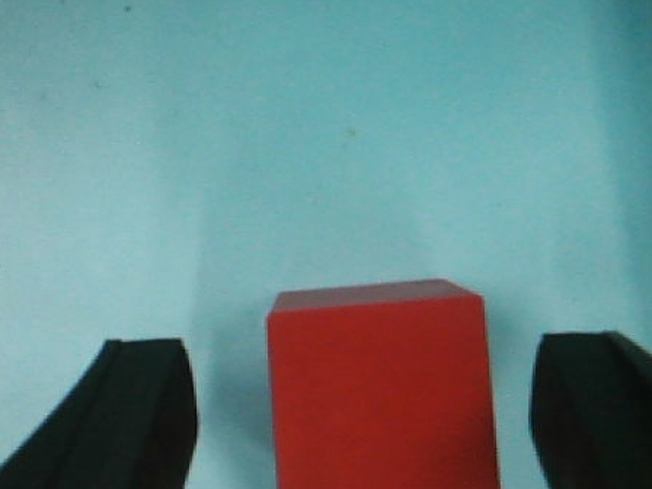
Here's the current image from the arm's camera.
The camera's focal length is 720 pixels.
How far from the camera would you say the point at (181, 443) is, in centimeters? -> It's roughly 11.1 centimeters from the lens.
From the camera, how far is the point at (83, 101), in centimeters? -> It's 16.0 centimeters away.
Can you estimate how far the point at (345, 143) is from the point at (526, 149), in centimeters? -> Close to 4.2 centimeters.
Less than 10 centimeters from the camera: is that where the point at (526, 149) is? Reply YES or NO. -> NO
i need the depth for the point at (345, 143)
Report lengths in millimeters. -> 162 millimeters, roughly.
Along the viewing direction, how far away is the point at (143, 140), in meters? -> 0.160 meters from the camera.
